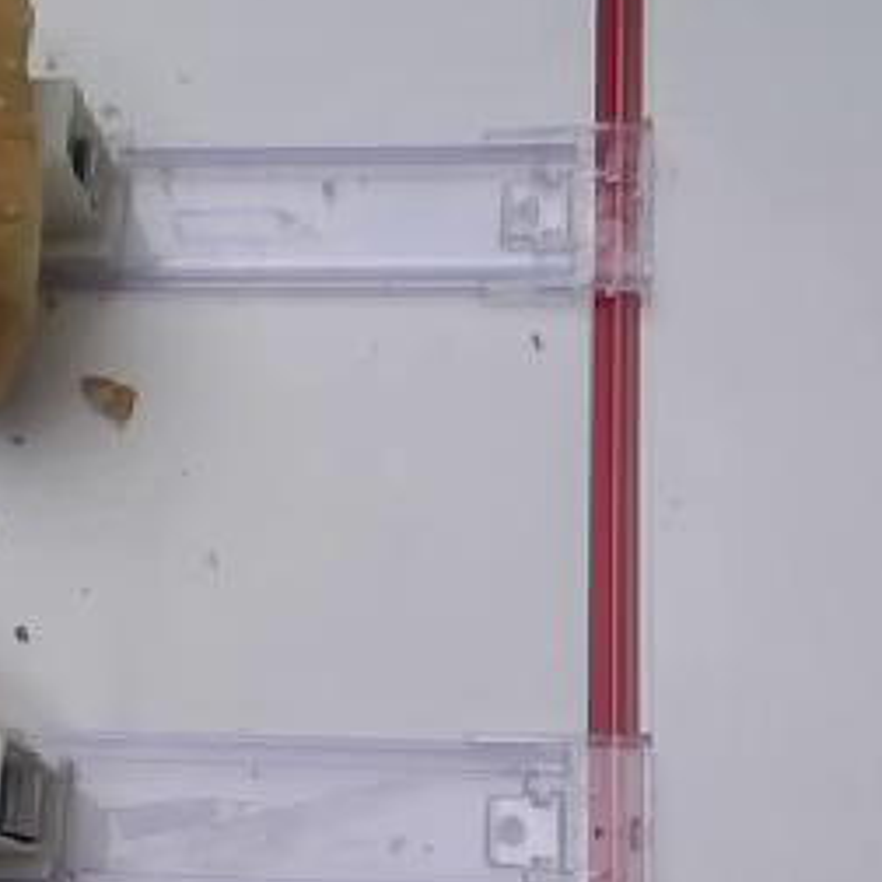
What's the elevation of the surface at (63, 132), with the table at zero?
It's 4.2 cm up.

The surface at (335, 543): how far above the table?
It's 0.0 cm up.

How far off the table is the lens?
The camera is at 33.9 cm.

